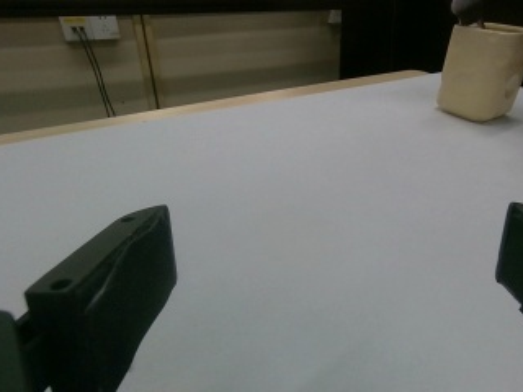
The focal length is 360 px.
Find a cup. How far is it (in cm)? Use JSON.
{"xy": [489, 53], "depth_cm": 41.1}
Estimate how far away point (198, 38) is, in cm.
143.8
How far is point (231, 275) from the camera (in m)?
0.218
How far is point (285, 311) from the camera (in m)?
0.198
